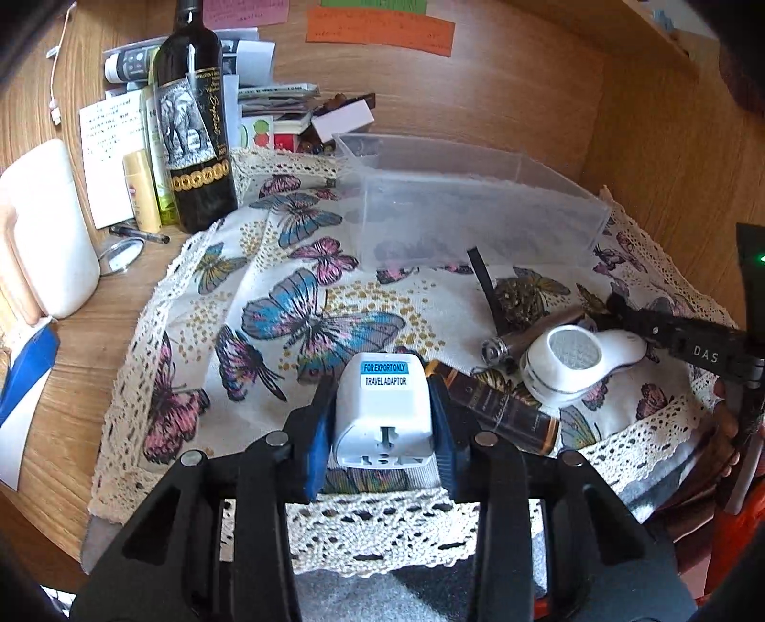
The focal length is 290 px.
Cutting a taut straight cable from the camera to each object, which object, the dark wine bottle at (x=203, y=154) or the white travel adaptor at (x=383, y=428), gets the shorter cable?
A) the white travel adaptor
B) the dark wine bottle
A

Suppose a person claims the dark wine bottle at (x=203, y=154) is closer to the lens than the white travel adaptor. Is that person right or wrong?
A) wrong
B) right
A

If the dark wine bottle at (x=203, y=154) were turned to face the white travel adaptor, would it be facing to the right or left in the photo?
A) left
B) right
B

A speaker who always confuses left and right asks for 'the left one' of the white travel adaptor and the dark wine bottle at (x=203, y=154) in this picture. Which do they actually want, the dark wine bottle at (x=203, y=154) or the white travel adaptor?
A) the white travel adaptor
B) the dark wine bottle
A

